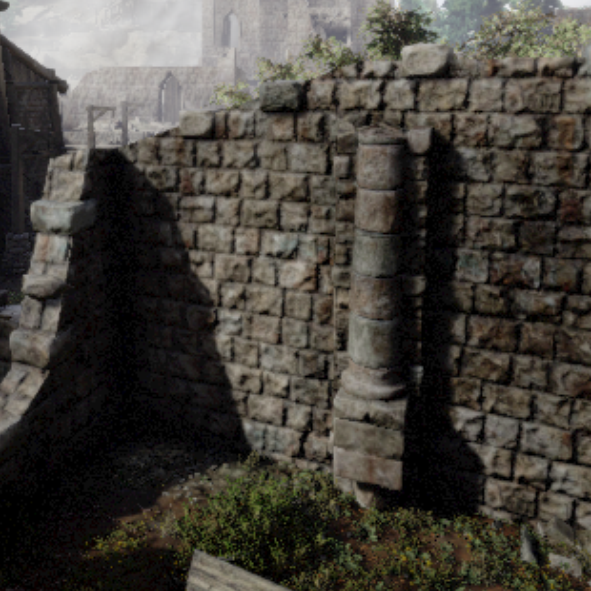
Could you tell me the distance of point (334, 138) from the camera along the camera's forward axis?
899 centimetres

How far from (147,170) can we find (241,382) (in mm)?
3941

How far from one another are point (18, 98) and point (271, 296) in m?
18.1

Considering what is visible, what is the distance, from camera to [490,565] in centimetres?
914

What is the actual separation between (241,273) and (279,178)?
176 cm

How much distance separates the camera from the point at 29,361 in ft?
31.0

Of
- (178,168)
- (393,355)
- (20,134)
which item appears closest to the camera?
(393,355)

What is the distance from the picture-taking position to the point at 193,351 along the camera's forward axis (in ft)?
35.9

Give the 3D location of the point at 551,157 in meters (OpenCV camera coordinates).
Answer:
(3.35, -1.87, 8.22)

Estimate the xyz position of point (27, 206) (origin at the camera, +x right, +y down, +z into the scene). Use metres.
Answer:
(-9.69, -3.18, 21.03)

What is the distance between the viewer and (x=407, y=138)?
27.5 feet

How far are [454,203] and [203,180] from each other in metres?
3.95

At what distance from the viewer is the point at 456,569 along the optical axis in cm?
901

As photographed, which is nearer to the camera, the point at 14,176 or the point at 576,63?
the point at 576,63

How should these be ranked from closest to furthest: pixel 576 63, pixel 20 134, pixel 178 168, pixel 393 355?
pixel 576 63 < pixel 393 355 < pixel 178 168 < pixel 20 134

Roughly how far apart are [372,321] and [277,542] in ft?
10.1

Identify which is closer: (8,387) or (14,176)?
(8,387)

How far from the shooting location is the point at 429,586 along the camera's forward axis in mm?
8683

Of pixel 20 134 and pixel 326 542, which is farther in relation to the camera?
pixel 20 134

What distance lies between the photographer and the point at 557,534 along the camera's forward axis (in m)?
9.58

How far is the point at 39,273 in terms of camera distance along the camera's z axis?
9538mm

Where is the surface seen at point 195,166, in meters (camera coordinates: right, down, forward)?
(-1.67, -2.15, 9.82)

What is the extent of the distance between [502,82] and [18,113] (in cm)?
2028
